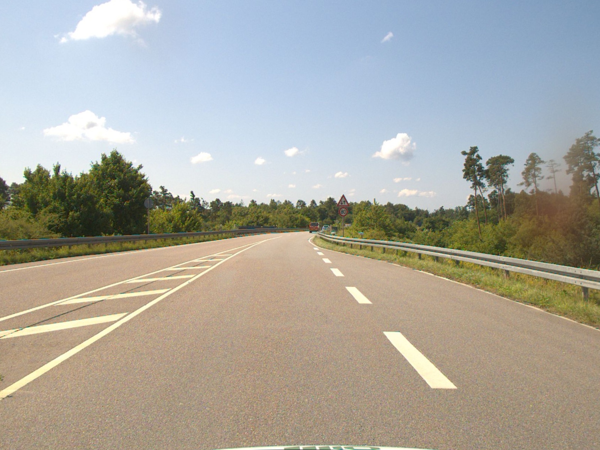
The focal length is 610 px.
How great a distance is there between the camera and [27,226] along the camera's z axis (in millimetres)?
32547

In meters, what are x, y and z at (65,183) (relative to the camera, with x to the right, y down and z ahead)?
(-15.22, -2.58, 39.33)

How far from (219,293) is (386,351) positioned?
6359 mm

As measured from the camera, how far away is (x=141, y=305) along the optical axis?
36.1 feet

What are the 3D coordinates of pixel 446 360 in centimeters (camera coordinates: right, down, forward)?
(167, 146, 688)

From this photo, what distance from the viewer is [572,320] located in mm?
9974

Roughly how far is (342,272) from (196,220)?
51.7m

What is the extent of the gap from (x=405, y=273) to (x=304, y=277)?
12.1 feet

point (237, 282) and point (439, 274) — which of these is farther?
point (439, 274)

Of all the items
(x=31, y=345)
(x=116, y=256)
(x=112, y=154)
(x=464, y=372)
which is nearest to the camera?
(x=464, y=372)

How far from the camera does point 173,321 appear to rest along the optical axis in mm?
9235

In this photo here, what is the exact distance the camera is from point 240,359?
682 centimetres

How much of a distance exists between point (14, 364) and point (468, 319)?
267 inches

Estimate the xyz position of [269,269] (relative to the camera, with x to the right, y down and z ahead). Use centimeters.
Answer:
(-100, 139, 1978)

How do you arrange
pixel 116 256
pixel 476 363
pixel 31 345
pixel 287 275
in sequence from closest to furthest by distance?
pixel 476 363
pixel 31 345
pixel 287 275
pixel 116 256

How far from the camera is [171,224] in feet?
195

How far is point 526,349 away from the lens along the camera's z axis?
7649 mm

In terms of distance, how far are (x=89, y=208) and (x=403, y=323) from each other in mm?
32805

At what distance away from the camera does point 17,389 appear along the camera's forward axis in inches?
214

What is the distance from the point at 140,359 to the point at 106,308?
4407 mm

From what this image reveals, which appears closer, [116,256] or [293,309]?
[293,309]

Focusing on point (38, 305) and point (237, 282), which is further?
point (237, 282)

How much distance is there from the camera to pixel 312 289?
557 inches
